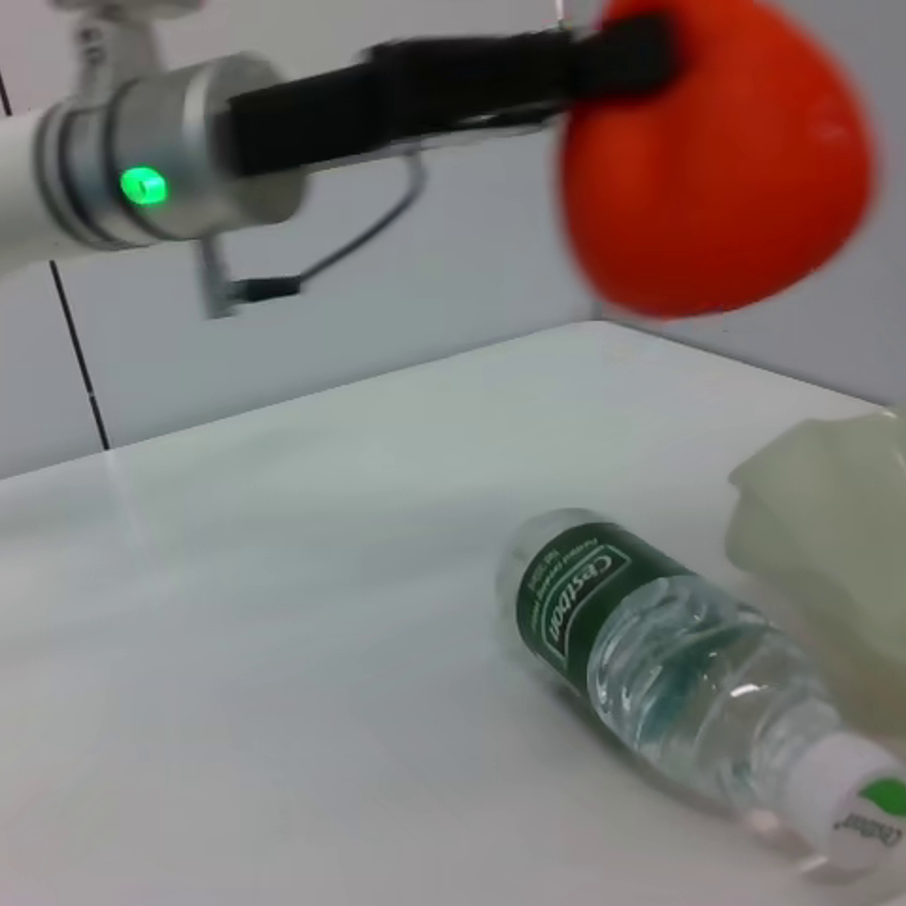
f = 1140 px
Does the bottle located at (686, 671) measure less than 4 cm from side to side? No.
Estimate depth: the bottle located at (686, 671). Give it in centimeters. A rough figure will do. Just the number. 35
